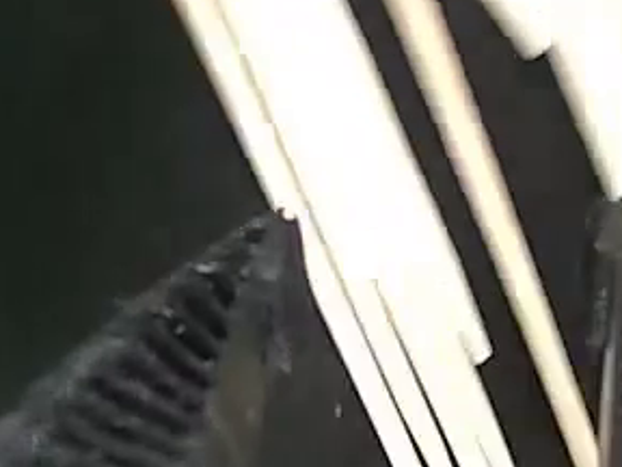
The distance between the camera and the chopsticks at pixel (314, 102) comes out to 19.7 centimeters.
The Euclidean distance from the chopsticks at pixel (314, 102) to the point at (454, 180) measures 3.4 centimeters.
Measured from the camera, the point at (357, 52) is 19.5 centimeters away.
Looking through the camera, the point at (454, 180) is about 20.5 centimeters away.
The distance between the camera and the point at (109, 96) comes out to 19.4 centimeters.
